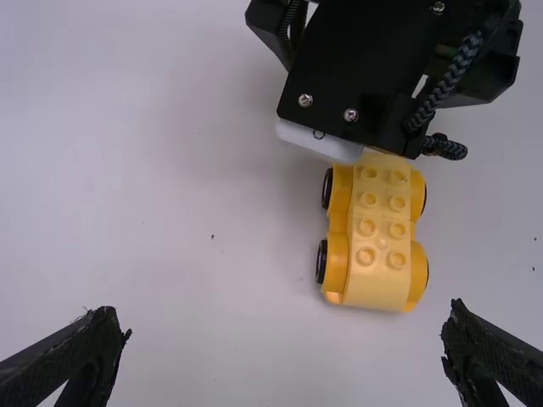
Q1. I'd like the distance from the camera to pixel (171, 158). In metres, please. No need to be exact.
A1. That's 0.24 metres.

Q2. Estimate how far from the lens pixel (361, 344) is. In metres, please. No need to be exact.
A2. Somewhere near 0.20 metres.

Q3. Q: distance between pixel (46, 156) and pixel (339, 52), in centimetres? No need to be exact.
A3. Best guess: 22 centimetres.

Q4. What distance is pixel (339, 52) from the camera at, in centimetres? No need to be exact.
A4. Looks like 13 centimetres.

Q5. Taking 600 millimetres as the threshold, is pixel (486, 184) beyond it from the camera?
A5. no

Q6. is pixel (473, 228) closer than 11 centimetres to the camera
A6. no

